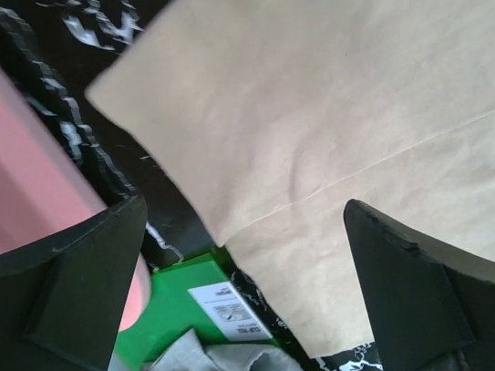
**Question:** Give me the fingertip distance to the grey cloth at (186, 358). Answer in centimetres.
**Answer:** 29.6 centimetres

